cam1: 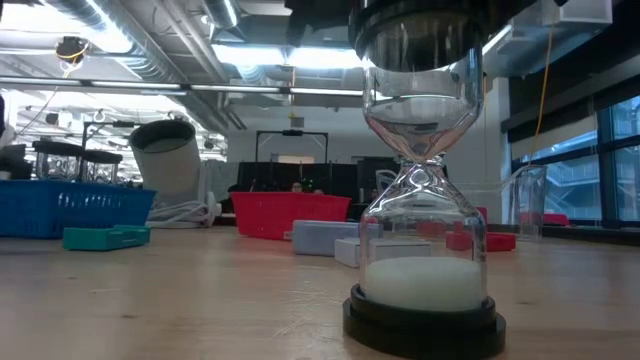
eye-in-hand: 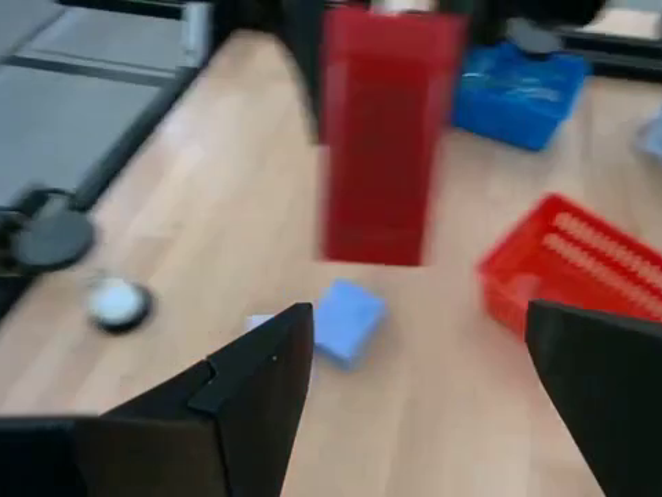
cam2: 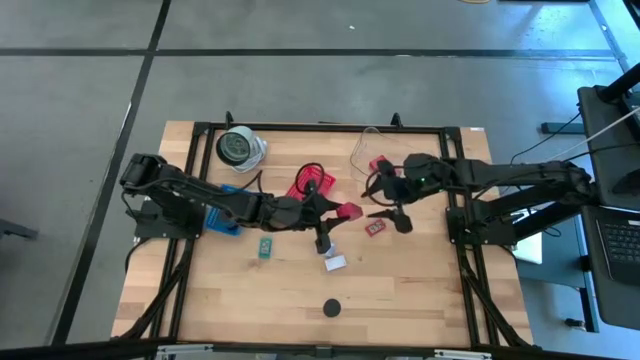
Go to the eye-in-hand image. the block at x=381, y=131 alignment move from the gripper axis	left by 1.1 cm, up by 4.5 cm
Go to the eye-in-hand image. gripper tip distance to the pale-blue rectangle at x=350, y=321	23.3 cm
